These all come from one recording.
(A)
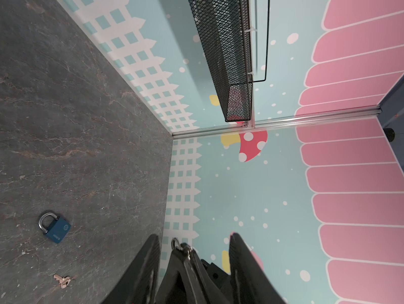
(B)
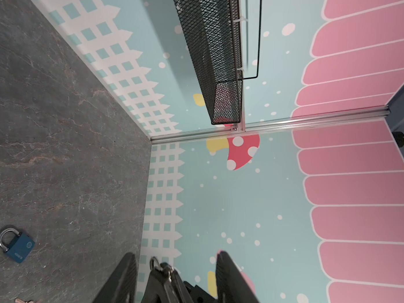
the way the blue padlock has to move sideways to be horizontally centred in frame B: right.
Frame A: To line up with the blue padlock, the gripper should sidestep left.
